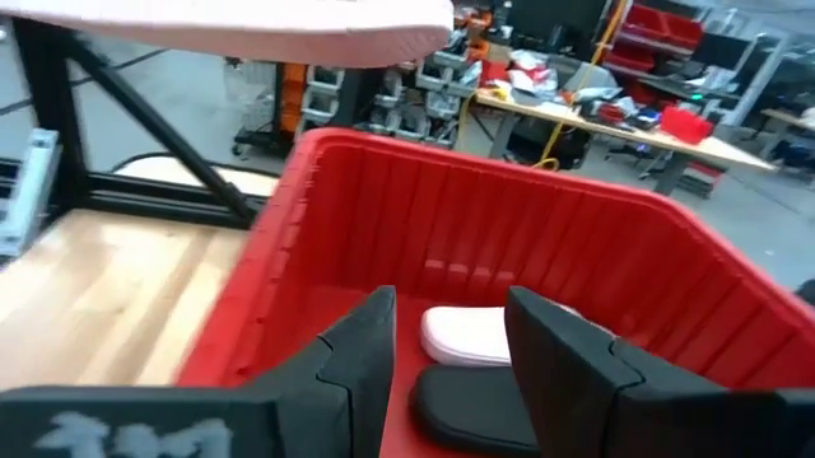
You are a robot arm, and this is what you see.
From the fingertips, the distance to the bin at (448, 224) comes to 0.359 metres.
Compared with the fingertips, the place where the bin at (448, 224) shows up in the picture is higher.
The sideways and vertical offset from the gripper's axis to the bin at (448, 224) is 0.033 metres right and 0.101 metres down.
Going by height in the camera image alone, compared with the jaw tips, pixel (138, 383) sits lower.
